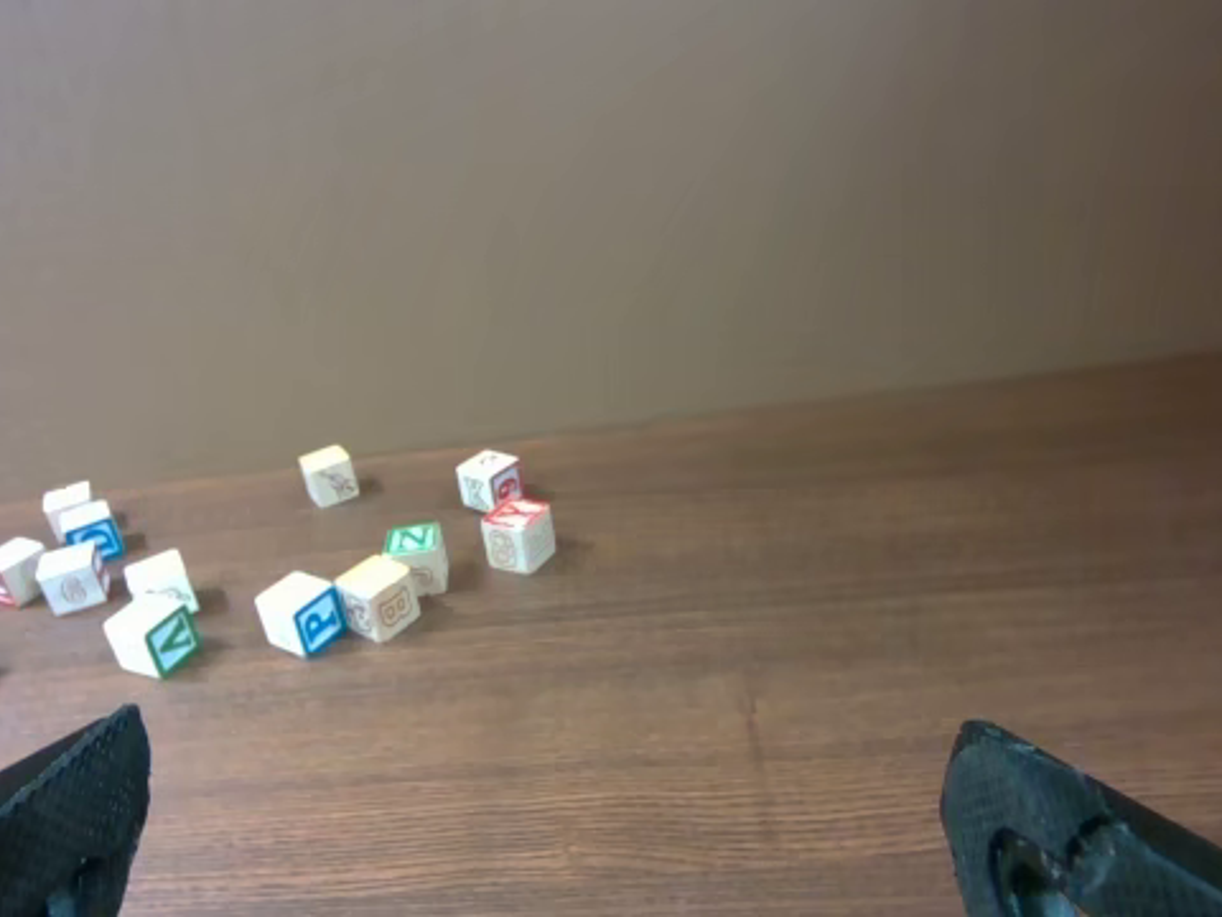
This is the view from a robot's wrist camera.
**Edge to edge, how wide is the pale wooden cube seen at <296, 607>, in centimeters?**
4.3 cm

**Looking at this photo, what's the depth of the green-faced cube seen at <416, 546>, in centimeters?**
45.5 cm

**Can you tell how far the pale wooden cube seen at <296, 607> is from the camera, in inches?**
16.5 in

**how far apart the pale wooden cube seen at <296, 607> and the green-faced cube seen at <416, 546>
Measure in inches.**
2.8 in

